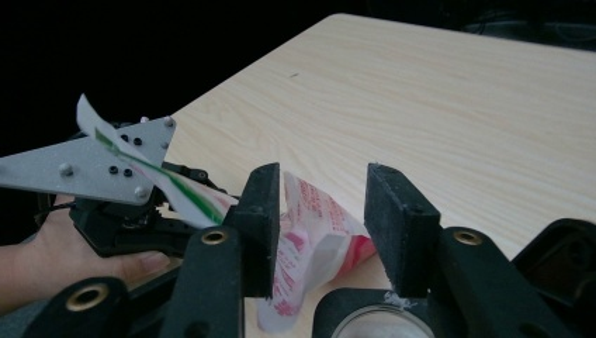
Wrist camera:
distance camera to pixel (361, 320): 164 millimeters
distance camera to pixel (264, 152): 388 millimeters
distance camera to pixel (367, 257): 260 millimeters
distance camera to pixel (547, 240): 106 millimeters
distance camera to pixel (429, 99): 389 millimeters
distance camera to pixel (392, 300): 160 millimeters
